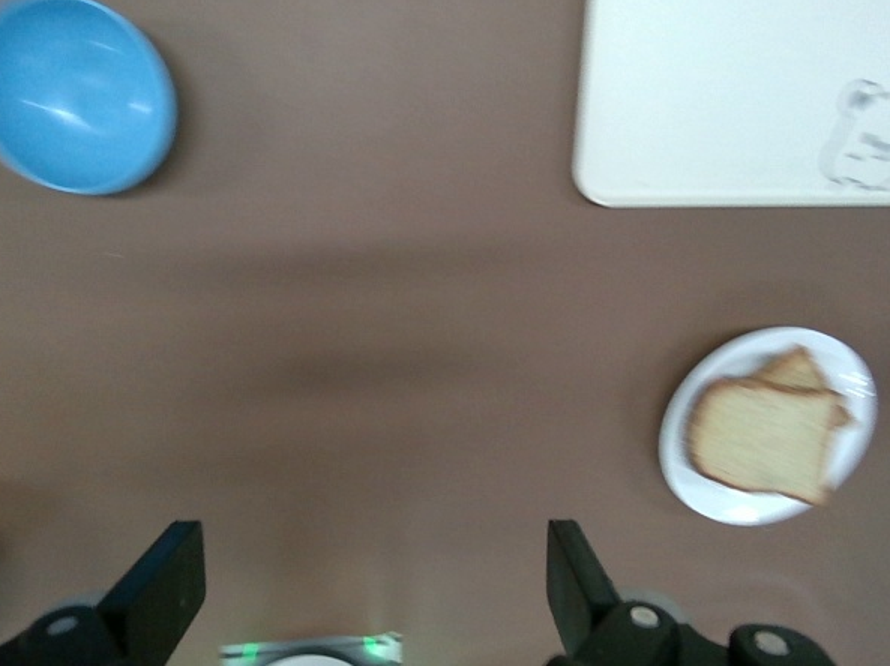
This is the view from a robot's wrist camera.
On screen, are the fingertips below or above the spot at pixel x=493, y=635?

above

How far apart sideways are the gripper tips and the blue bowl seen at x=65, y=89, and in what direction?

25.8cm to the left

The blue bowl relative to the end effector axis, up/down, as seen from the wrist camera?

20.8cm up

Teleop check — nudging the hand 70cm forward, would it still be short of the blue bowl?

no

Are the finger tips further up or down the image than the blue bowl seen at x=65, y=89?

down

